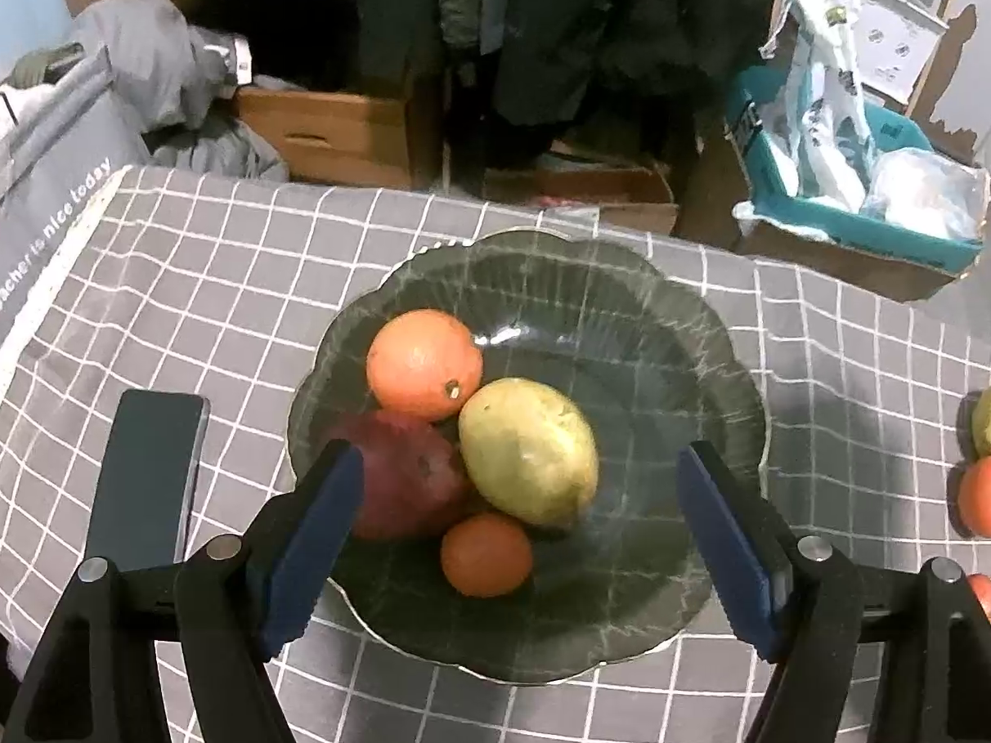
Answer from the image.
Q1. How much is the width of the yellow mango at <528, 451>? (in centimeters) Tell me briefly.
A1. In reality, the yellow mango at <528, 451> is 7.7 cm wide.

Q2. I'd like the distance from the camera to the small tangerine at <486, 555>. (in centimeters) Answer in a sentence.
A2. From the lens, the small tangerine at <486, 555> is about 21.0 cm away.

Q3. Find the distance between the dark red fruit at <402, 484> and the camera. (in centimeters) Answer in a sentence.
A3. The range from the camera to the dark red fruit at <402, 484> is 20.7 cm.

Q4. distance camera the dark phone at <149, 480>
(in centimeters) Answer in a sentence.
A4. From where the picture was taken, the dark phone at <149, 480> is about 23.6 cm away.

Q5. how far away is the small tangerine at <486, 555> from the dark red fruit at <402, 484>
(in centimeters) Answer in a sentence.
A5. distance from the dark red fruit at <402, 484> to the small tangerine at <486, 555> is roughly 5.1 cm

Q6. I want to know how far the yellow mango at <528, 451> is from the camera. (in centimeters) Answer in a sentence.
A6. The distance between the lens and the yellow mango at <528, 451> is 22.0 cm.

